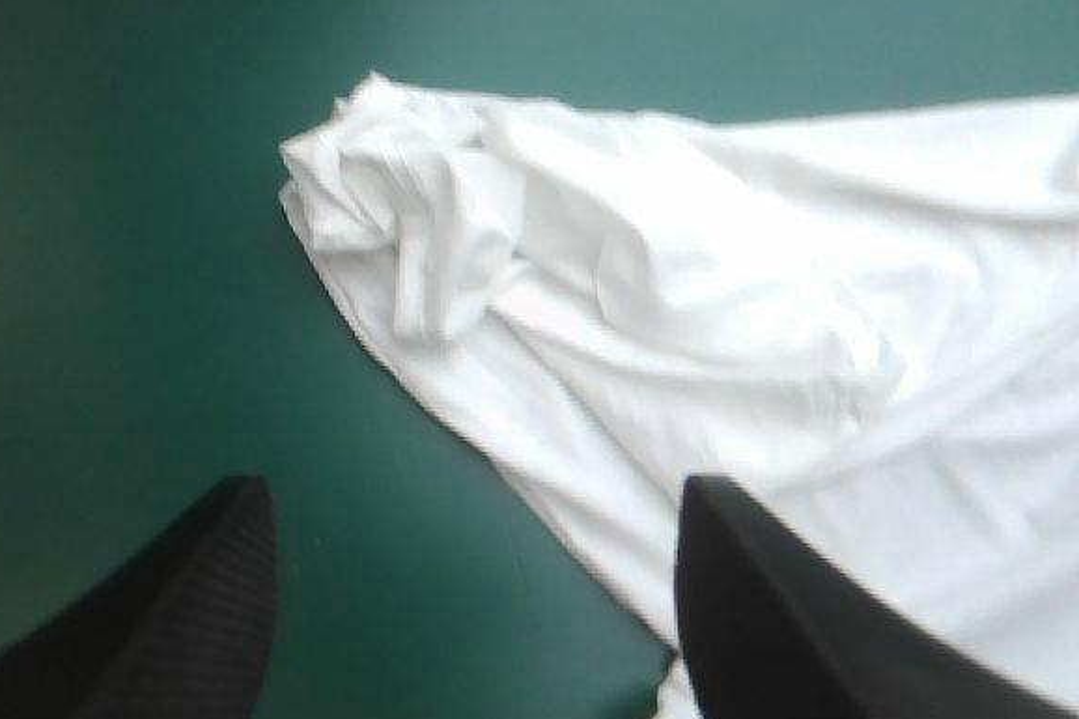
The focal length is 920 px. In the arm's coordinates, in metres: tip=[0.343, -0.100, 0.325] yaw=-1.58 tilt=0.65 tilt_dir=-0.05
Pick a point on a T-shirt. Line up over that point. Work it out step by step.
T-shirt: at (781, 288)
Going straight down, the gripper lands at: (466, 560)
Gap right in the picture ~ 0.134 m
Gap up in the picture ~ 0.105 m
Picture right, in the arm's axes = (cos(yaw), sin(yaw)) = (cos(-1.58), sin(-1.58)) = (-0.009, -1.000)
Picture up, in the arm's axes = (-sin(yaw), cos(yaw)) = (1.000, -0.009)
Move = gap right * picture right + gap up * picture up = 0.134 * (-0.009, -1.000) + 0.105 * (1.000, -0.009) = (0.104, -0.135) m
Target = tip + move = (0.343, -0.100) + (0.104, -0.135) = (0.447, -0.235) m
Length of the move = sqrt(0.104**2 + (-0.135)**2) = 0.170 m
Lined up already (within 0.02 m)? 0.170 >= 0.02, so no
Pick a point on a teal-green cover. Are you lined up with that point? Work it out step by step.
Teal-green cover: at (73, 176)
Going straight down, the gripper lands at: (466, 560)
Gap right in the picture ~ -0.160 m
Gap up in the picture ~ 0.161 m
Picture right, in the arm's axes = (cos(yaw), sin(yaw)) = (cos(-1.58), sin(-1.58)) = (-0.009, -1.000)
Picture up, in the arm's axes = (-sin(yaw), cos(yaw)) = (1.000, -0.009)
Move = gap right * picture right + gap up * picture up = -0.160 * (-0.009, -1.000) + 0.161 * (1.000, -0.009) = (0.162, 0.159) m
Target = tip + move = (0.343, -0.100) + (0.162, 0.159) = (0.505, 0.059) m
Length of the move = sqrt(0.162**2 + 0.159**2) = 0.227 m
Lined up (within 0.02 m)? 0.227 >= 0.02, so no
